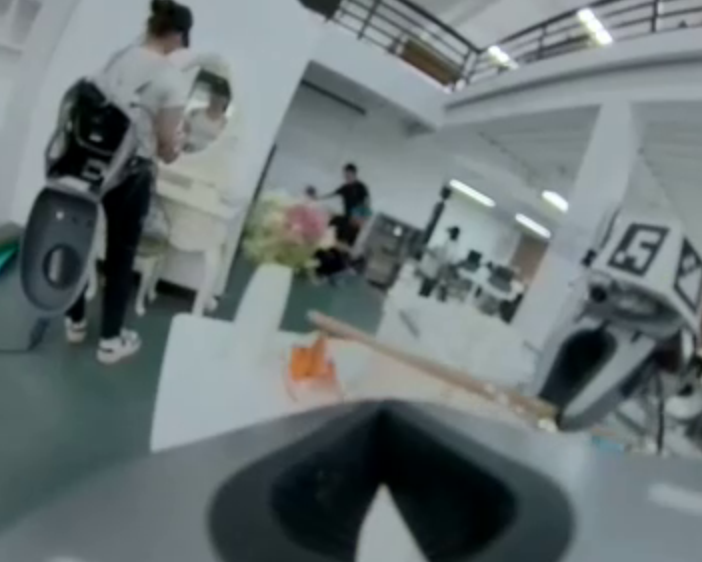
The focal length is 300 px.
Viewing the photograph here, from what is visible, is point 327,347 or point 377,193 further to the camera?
point 377,193

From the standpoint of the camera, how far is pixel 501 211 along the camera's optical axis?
4.73m

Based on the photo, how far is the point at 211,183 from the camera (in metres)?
1.75

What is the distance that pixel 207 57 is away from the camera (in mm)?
1498

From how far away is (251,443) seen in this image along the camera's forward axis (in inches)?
2.81

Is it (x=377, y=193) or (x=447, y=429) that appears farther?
(x=377, y=193)

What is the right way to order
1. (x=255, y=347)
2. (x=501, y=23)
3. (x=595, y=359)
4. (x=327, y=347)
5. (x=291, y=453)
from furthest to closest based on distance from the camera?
(x=501, y=23)
(x=327, y=347)
(x=255, y=347)
(x=595, y=359)
(x=291, y=453)

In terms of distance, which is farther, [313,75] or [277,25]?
[313,75]

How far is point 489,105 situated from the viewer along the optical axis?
259.4 centimetres

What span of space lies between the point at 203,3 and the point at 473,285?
5.42 metres

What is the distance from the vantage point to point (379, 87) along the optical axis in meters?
3.04

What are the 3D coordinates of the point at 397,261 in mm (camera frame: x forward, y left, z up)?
(4719, -726, 314)

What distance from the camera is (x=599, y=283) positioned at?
0.22 metres

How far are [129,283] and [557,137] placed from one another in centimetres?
381.1

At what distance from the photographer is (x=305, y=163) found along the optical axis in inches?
157.46

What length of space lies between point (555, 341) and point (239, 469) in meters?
0.29

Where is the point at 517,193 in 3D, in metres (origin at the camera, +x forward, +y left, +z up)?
(4.129, -2.570, 1.344)

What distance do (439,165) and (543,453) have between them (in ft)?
16.85

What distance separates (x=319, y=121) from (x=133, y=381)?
148.74 inches

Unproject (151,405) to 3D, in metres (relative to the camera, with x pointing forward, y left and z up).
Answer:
(1.150, 0.857, -0.540)

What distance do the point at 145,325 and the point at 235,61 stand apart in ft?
5.51

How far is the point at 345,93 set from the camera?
12.014ft

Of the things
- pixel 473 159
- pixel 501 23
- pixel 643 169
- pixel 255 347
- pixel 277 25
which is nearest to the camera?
pixel 255 347
